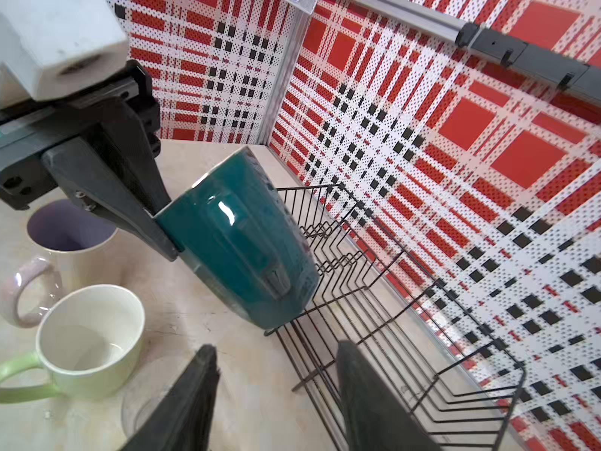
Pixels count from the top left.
Q: Reading the photo as a north-up map, which of the mug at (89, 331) or the dark teal cup would you reach first when walking in from its southern edge?
A) the mug B) the dark teal cup
A: A
Q: Which way in the image should the dark teal cup be dragged so it ends up nearer the mug, right or left?
A) left B) right
A: A
Q: If the picture were rotated 270 degrees clockwise, would the mug appear above or below the dark teal cup?
A) above B) below
A: B
Q: Does the dark teal cup fail to be nearer the camera than the mug?
A) yes B) no
A: B
